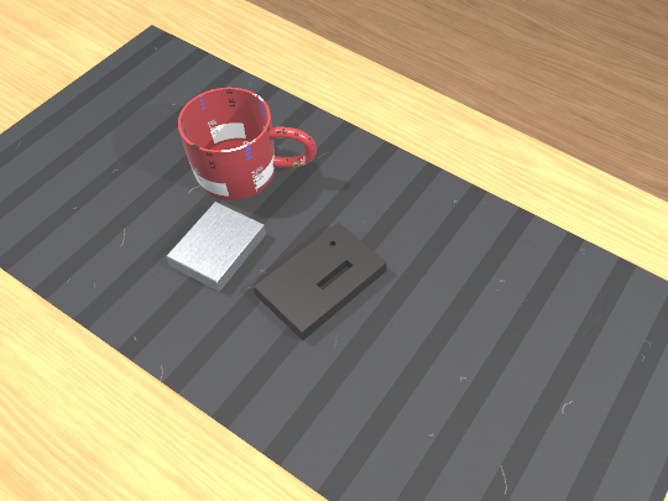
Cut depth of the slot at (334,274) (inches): 0.4 in
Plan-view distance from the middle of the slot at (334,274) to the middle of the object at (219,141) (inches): 6.3 in
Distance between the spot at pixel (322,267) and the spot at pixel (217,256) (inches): 3.5 in
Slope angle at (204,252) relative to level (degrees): 0 deg
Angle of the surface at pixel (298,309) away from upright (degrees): 90 deg
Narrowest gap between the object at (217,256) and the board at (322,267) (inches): 1.1 in
